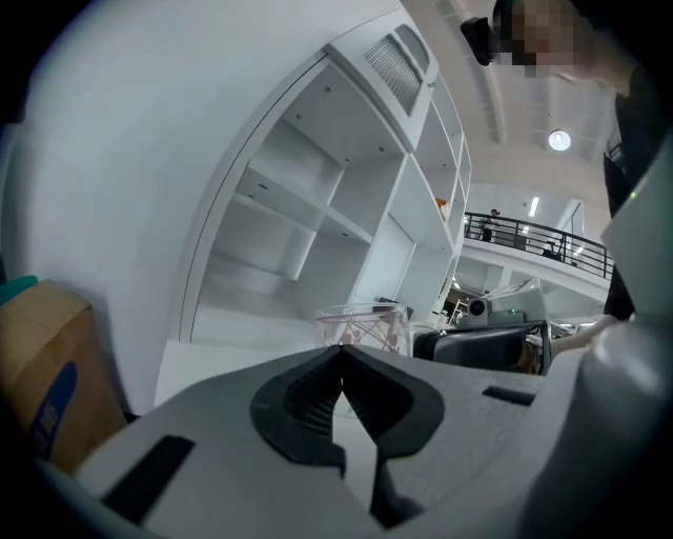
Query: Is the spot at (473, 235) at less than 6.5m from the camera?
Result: Yes.
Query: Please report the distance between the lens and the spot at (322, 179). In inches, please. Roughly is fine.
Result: ~19in.
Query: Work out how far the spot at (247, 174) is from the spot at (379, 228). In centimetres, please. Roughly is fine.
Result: ~26cm.
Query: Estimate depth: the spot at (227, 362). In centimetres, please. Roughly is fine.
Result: ~17cm.
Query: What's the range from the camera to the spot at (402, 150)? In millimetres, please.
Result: ~313mm.
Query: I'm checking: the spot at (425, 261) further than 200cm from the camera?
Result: No.
